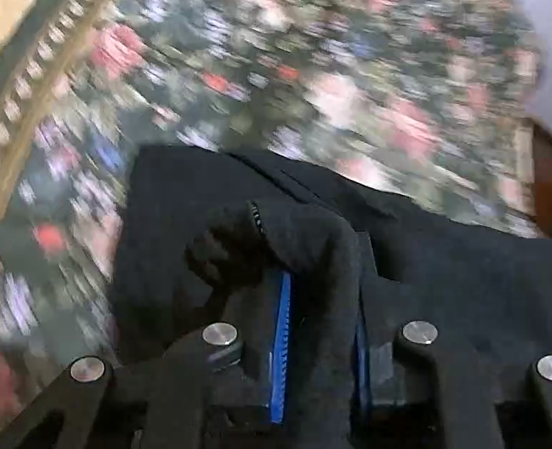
Q: Let me know the depth of the spot at (143, 94). Answer in a sentence.
A: Relative to the camera, the spot at (143, 94) sits at a depth of 12.6 inches.
Q: Report the depth value at the spot at (381, 146). Answer in a sentence.
A: The range from the camera to the spot at (381, 146) is 13.0 inches.
Q: Between the spot at (505, 125) and the spot at (278, 94), which is nearer the lens? Answer in a sentence.
A: When the spot at (278, 94) and the spot at (505, 125) are compared by distance to the camera, the closer is the spot at (278, 94).
Q: Compute the depth of the spot at (215, 356) in camera coordinates. Answer in a sentence.
A: The spot at (215, 356) is at a depth of 3.2 inches.
Q: How much distance lies between the spot at (334, 146) and the spot at (143, 94), point to point? Reply in plain English.
A: Straight-line distance, the spot at (334, 146) to the spot at (143, 94): 6.1 inches.
